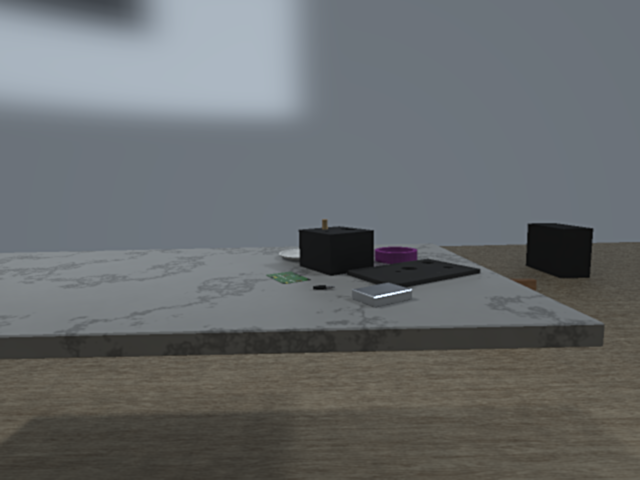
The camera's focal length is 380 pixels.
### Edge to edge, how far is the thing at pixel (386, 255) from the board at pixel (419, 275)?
1.6 centimetres.

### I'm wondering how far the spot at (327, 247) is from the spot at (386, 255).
16.6 centimetres.

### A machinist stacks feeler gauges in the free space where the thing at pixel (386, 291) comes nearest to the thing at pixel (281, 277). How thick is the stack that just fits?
13.9 centimetres.

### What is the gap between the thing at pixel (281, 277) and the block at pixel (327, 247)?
4.1 centimetres.

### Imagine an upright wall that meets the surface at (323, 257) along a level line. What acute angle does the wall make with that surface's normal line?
90°.

